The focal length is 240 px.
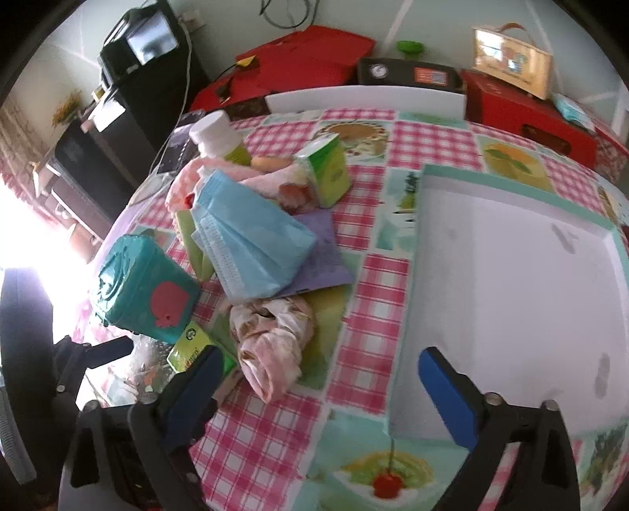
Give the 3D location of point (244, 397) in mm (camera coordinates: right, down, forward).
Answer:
(-56, 91, 161)

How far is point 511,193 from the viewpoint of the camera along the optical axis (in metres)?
0.174

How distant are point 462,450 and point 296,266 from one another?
0.568 ft

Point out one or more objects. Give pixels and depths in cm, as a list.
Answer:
- shallow teal-rimmed tray (428, 235): 18.9 cm
- tissue pack (193, 346): 16.7 cm
- purple cloth (322, 256): 18.5 cm
- small green carton (330, 168): 20.2 cm

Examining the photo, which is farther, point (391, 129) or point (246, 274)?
point (391, 129)

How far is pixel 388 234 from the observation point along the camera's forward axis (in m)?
0.201

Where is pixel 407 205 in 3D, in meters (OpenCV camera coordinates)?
(0.085, -0.069, 0.213)

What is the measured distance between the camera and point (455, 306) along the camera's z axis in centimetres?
15.6

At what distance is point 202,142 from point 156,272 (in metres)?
0.166

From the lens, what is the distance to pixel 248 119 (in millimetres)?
400

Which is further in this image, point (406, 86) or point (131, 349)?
point (406, 86)

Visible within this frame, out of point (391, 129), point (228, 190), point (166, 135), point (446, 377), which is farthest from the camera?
point (166, 135)

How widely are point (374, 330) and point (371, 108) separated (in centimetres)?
35.5

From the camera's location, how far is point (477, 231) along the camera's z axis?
18.0cm

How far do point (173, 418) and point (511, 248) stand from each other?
25.4cm

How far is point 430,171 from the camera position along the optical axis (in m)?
0.195

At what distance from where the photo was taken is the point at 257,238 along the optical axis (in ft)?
0.491

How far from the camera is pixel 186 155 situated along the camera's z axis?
374 millimetres
